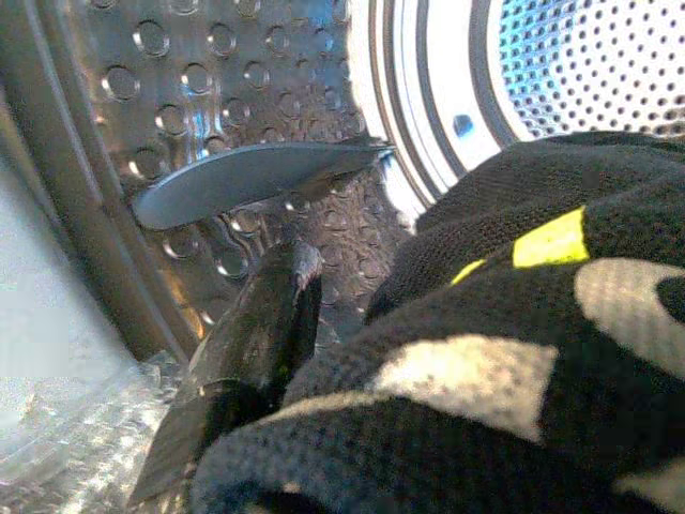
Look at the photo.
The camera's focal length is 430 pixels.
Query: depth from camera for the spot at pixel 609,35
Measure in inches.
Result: 16.6 inches.
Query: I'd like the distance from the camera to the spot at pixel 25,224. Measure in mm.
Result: 196 millimeters.
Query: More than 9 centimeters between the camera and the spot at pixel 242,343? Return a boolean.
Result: False
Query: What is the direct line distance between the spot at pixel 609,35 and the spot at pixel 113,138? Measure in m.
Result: 0.454 meters.
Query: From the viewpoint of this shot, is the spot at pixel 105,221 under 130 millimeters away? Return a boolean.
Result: False
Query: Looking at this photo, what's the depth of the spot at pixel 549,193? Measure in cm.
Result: 8.8 centimeters.
